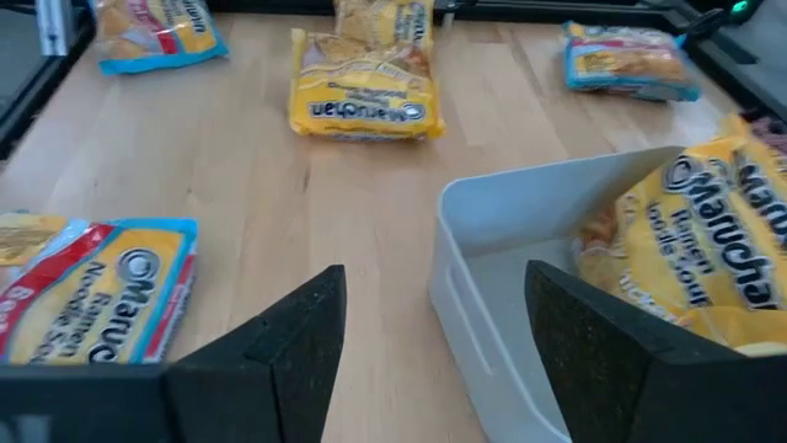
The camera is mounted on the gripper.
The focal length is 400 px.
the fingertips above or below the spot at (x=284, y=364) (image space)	Above.
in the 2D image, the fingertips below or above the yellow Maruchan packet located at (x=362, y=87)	Below.
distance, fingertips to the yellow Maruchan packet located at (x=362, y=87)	10.6 inches.
